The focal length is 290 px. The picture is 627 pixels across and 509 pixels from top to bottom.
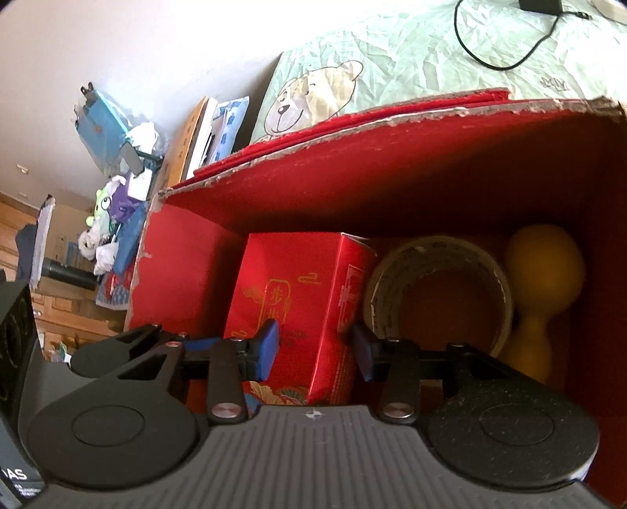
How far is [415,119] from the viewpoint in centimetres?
9.7

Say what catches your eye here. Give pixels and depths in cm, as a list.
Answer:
- tape roll (438,289): 18.2 cm
- carton (297,313): 14.0 cm
- box (392,165): 12.8 cm
- pale green bear-print cloth (392,70): 28.2 cm
- yellow gourd-shaped toy (544,282): 11.3 cm

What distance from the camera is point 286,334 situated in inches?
5.45

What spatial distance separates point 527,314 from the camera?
4.91 inches

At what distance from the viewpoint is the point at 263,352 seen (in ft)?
0.322

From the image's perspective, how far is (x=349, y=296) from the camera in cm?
15.5

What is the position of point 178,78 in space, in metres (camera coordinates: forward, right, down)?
(0.502, -0.294, -0.383)

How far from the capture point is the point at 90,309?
892 mm

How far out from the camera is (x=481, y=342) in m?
0.157

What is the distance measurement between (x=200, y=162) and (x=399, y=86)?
324 millimetres

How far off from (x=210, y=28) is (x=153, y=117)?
1.046 feet

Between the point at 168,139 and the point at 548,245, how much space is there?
2.551ft

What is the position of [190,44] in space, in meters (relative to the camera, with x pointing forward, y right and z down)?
(0.421, -0.240, -0.405)

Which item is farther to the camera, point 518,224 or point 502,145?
point 518,224

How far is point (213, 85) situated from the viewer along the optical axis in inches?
20.76

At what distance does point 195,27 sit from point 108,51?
23.2 cm

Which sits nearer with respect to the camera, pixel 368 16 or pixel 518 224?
pixel 518 224

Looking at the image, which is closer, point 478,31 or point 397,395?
point 397,395
